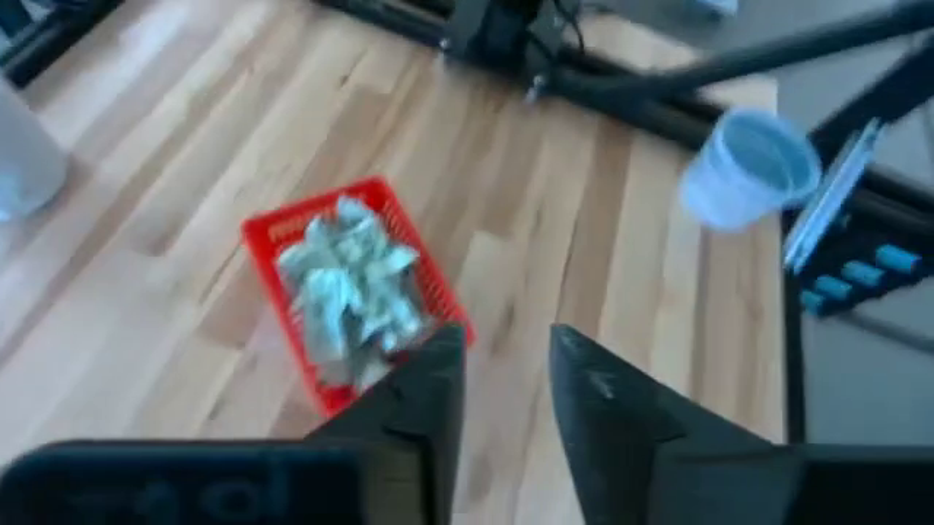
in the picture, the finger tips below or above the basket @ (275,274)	below
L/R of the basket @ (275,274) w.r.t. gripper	left
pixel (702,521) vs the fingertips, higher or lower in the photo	lower
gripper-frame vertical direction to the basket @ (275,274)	down
